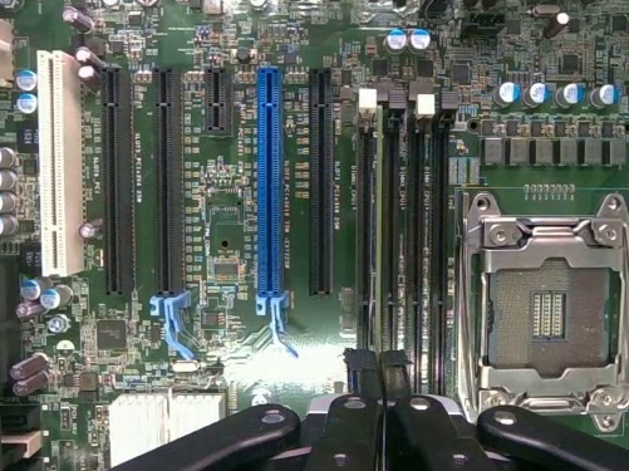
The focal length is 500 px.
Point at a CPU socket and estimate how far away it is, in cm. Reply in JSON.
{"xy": [549, 312], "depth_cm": 20.8}
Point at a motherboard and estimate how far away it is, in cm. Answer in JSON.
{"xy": [266, 182], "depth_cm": 19.9}
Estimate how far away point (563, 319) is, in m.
0.208
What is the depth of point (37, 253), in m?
0.200
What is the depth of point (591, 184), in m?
0.209
